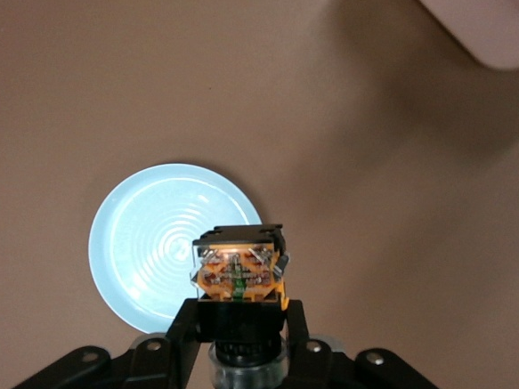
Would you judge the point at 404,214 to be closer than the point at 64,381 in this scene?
No

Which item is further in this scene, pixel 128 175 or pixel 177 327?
pixel 128 175

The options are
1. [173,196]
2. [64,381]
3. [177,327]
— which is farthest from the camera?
[173,196]

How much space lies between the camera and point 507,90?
1.217ft

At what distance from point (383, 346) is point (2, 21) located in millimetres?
541

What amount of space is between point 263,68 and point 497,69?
25.4 cm

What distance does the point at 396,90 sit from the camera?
370 millimetres

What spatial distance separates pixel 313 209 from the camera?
14.81 inches

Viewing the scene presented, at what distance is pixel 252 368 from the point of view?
13.1 cm

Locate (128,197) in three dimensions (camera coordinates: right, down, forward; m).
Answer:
(-0.138, 0.004, 0.364)

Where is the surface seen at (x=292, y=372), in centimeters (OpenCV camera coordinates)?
(1.0, 5.1, 9.8)

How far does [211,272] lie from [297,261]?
0.836 ft

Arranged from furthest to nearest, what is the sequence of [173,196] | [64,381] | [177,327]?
[173,196]
[177,327]
[64,381]

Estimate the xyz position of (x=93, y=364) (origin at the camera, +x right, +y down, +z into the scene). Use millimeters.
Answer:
(-51, 52, 105)

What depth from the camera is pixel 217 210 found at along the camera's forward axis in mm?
369

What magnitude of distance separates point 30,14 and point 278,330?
41.5cm

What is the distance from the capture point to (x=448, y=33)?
1.207 feet

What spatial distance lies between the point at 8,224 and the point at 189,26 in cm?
28.9

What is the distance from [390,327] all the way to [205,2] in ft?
1.335

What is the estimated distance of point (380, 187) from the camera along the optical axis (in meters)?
0.376

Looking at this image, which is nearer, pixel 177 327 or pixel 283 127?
pixel 177 327

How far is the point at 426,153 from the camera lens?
37.4 centimetres

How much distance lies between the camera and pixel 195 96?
0.369 meters
